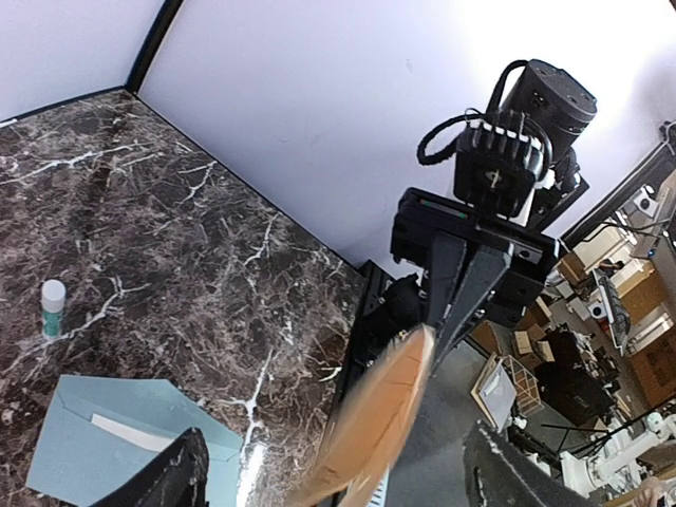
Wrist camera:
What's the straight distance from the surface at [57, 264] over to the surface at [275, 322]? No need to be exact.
approx. 33 cm
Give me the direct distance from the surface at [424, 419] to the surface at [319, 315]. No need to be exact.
approx. 27 cm
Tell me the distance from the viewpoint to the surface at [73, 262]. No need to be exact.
approx. 38 cm
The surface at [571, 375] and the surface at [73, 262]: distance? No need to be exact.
approx. 369 cm
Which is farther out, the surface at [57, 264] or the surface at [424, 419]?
the surface at [424, 419]
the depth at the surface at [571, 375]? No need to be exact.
approx. 274 cm
